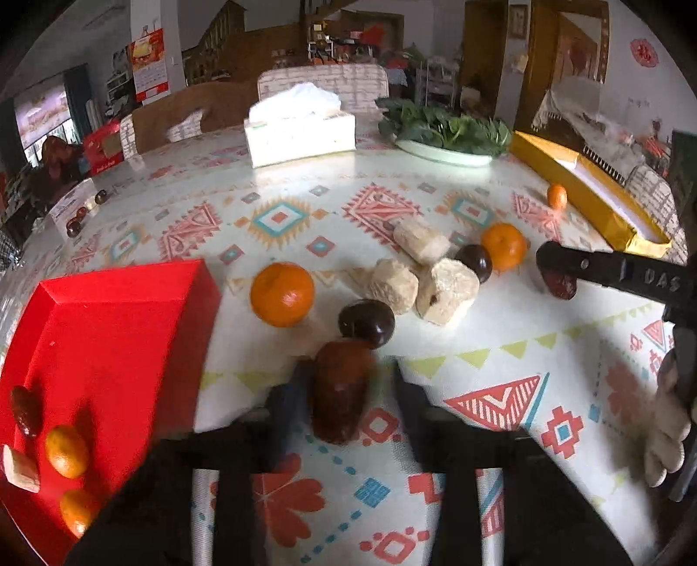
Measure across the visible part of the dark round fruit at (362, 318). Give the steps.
True size ≈ 2.8 cm
Edge pixels: (342, 310), (393, 332)
Apparent size = √((393 − 342)² + (332 − 310)²) = 56 px
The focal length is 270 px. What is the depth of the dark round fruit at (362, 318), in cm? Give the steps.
Distance from the camera = focal length × true size ÷ apparent size = 270 × 2.8 ÷ 56 = 13.5 cm
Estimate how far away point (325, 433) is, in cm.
10.4
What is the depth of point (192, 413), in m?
0.112
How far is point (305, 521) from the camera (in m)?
0.085
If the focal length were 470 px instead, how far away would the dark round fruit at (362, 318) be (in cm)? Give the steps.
Distance from the camera = focal length × true size ÷ apparent size = 470 × 2.8 ÷ 56 = 23.5 cm
